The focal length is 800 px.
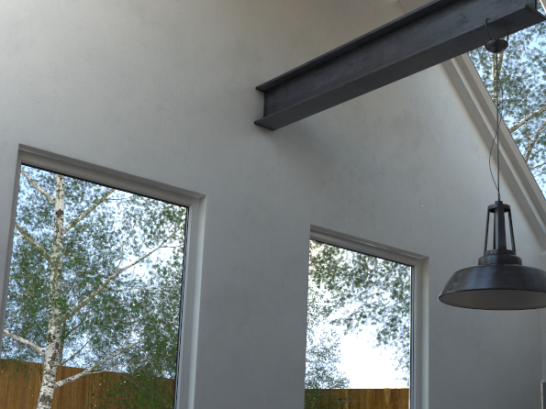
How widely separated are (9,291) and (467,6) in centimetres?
222

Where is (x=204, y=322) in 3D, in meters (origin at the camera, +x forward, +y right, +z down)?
(3.80, -0.34, 0.56)

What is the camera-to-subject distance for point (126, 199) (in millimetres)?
3755

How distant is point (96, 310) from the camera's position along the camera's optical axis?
353cm

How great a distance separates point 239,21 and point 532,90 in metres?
2.06

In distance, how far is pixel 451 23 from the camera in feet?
11.3

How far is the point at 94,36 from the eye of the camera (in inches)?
146

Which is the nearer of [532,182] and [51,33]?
[51,33]

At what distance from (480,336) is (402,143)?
4.32 ft

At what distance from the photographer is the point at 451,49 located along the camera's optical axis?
343 centimetres

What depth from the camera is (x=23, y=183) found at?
343 cm

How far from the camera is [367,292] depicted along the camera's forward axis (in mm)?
4680

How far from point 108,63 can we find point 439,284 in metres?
2.45

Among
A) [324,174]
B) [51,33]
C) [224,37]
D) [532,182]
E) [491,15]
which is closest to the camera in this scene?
[491,15]

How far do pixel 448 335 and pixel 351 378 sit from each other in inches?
32.2

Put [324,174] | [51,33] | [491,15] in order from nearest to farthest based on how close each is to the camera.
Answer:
[491,15]
[51,33]
[324,174]

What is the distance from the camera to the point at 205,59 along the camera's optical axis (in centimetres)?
412

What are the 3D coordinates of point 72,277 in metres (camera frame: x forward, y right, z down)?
(3.49, -0.89, 0.32)

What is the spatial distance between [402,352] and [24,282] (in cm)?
238

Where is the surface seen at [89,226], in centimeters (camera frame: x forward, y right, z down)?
(360, -84, 10)

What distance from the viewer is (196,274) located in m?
3.87

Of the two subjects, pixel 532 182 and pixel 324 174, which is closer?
pixel 324 174
